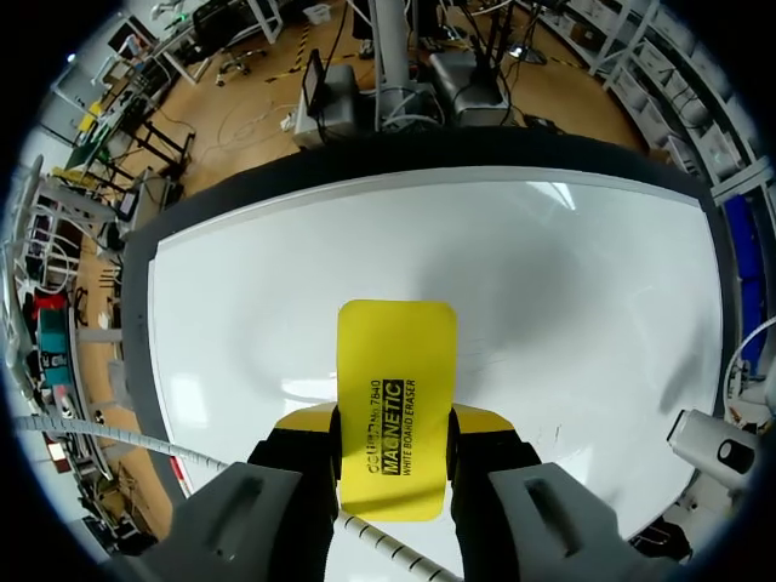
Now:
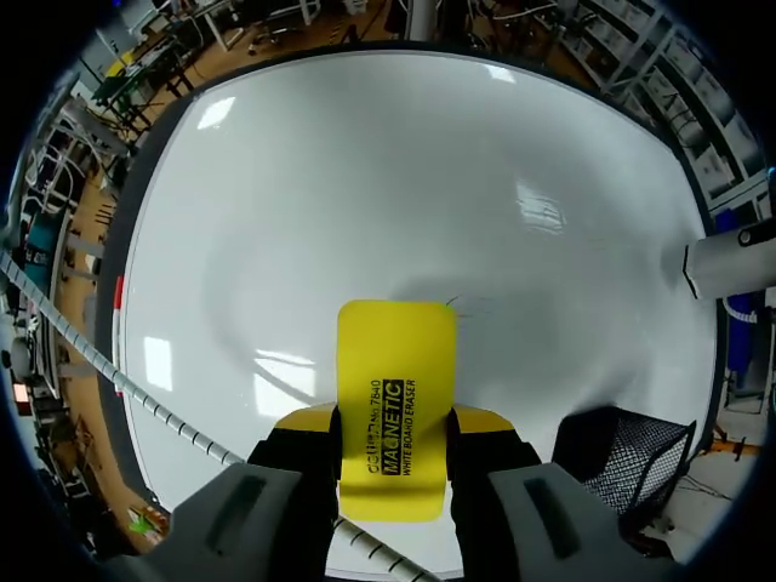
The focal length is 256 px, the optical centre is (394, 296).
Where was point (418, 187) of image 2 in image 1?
hidden
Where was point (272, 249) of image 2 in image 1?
hidden
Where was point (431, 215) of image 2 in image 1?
hidden
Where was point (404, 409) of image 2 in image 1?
moved
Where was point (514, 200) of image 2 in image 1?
hidden
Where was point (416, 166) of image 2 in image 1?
hidden
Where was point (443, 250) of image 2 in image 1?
hidden
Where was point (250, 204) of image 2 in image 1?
hidden
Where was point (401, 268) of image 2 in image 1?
hidden
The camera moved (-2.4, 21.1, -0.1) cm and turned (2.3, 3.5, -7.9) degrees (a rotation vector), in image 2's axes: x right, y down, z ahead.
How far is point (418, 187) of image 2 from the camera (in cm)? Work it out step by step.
In image 1: hidden, so can't triangulate
Depth by eye ≈ 17.7 cm
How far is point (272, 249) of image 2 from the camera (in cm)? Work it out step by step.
In image 1: hidden, so can't triangulate
Depth by eye ≈ 17.1 cm
